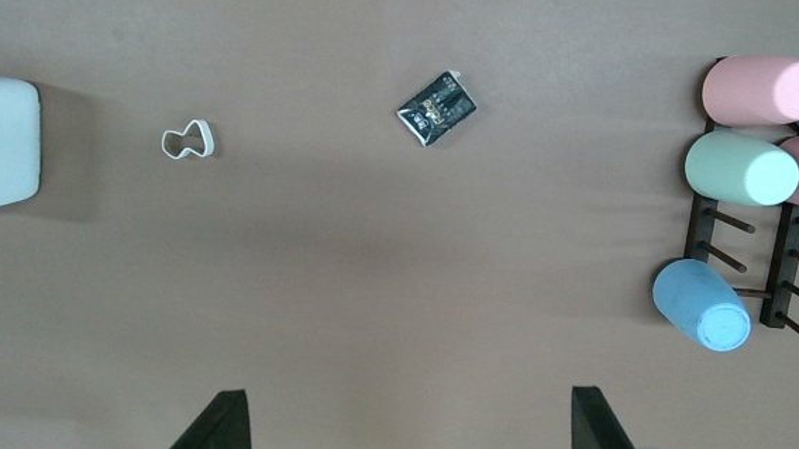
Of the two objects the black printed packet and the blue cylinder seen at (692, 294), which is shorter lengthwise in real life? black printed packet
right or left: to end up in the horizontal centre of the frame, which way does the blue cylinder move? left
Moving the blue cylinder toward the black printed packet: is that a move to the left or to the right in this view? left
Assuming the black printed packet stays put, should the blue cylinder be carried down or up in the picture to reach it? up
